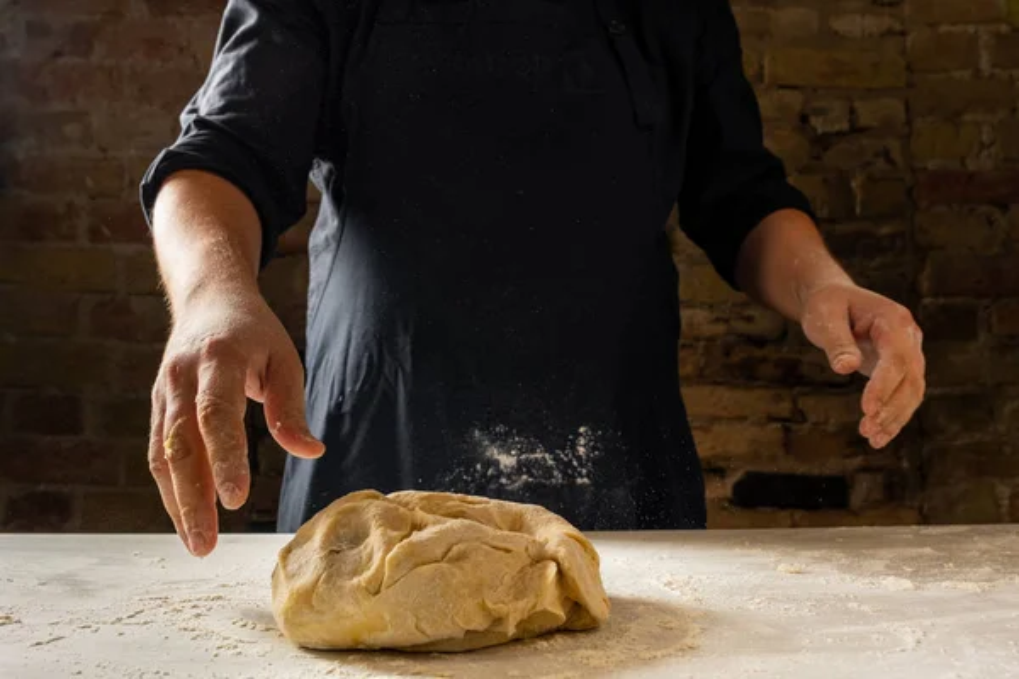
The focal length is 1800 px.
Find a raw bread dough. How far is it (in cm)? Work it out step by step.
Pixel: (432, 572)
Edges: (272, 579), (598, 572)
Size in the image = √((598 − 272)² + (579 − 572)²) = 326 px
Actual size ≈ 22.5 cm
Depth = focal length × actual size / size in the image = 1800 × 22.5 / 326 = 124.2 cm
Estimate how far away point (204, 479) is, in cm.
121.6
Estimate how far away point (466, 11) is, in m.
1.746
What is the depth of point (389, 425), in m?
1.707
